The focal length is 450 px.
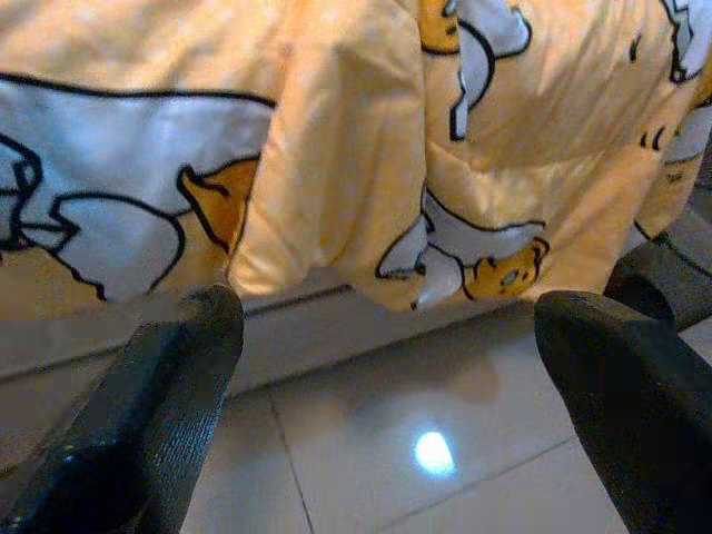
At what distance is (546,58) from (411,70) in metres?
0.141

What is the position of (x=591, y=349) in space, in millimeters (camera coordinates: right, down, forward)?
(43, 16, 81)

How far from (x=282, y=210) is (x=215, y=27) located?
5.09 inches

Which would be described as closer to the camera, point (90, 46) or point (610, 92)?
point (90, 46)

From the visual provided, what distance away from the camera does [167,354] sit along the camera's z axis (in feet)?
0.222

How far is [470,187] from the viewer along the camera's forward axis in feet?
1.319

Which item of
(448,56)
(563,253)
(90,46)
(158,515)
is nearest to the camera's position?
(158,515)

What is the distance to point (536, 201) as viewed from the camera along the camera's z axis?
476 millimetres

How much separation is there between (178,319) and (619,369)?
0.241 feet

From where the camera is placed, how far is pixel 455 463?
75.1cm

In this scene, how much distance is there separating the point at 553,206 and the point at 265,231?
1.119 ft

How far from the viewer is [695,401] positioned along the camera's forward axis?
6.0 cm

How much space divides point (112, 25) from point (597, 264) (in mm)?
555

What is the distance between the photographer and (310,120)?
29.5 centimetres

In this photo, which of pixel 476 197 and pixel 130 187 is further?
pixel 476 197

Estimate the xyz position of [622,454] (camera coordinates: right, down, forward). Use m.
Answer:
(0.044, 0.032, 0.074)

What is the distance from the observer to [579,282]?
22.72 inches

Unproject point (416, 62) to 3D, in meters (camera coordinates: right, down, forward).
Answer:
(0.045, -0.141, 0.318)

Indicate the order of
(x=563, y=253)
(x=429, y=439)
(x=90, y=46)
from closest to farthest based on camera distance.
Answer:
(x=90, y=46)
(x=563, y=253)
(x=429, y=439)

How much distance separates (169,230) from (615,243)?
501mm

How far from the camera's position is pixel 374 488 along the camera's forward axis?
2.329ft

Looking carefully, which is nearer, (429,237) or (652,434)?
(652,434)

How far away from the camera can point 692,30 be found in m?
0.453
